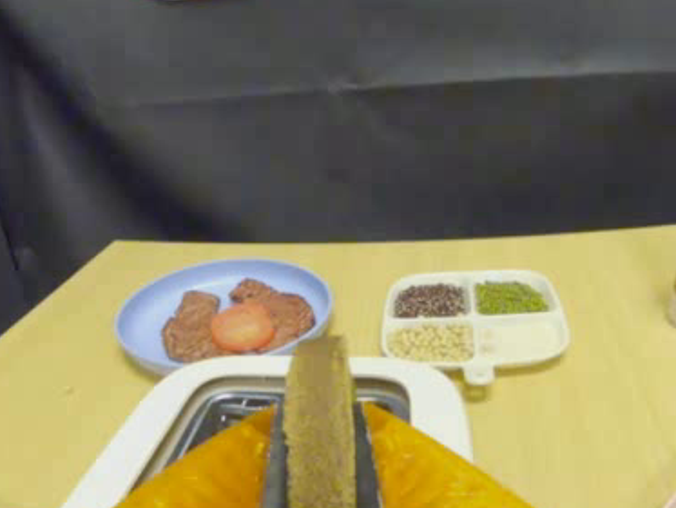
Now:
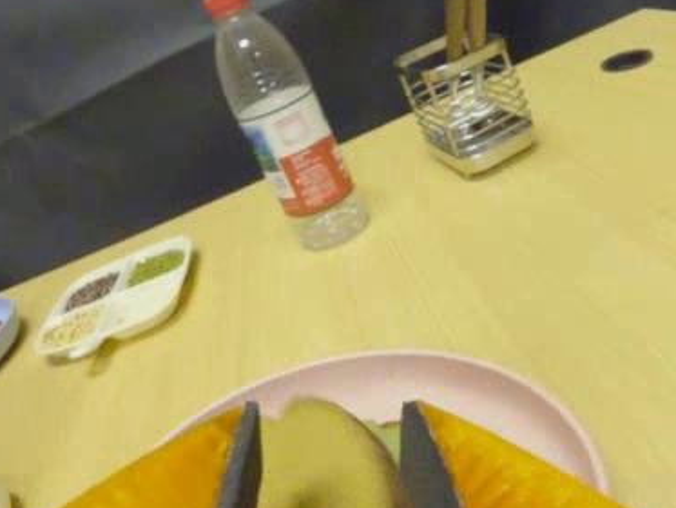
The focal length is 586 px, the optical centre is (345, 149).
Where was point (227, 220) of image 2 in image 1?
[568, 267]
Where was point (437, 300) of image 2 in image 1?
out of view
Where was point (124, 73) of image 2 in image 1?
[474, 78]
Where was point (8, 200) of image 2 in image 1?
[285, 156]
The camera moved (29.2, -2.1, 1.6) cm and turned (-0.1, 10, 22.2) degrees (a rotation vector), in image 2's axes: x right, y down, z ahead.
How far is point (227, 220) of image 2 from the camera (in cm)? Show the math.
Match in image 1: (568, 267)
Lens distortion: too large to triangulate
Depth ≈ 60.0 cm
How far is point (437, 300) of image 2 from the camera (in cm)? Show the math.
Match in image 1: out of view, so can't triangulate
Depth ≈ 33.6 cm
